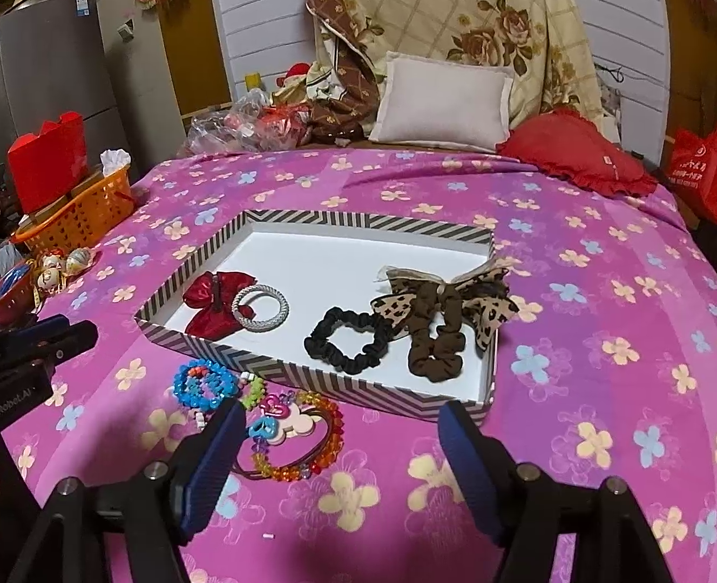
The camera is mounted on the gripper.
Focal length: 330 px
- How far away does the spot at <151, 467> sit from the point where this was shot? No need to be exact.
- Looks like 7 centimeters.
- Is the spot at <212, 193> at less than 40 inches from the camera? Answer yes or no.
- yes
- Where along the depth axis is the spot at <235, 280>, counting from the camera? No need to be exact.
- Depth: 34 centimeters.
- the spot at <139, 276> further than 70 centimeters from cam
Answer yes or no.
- no
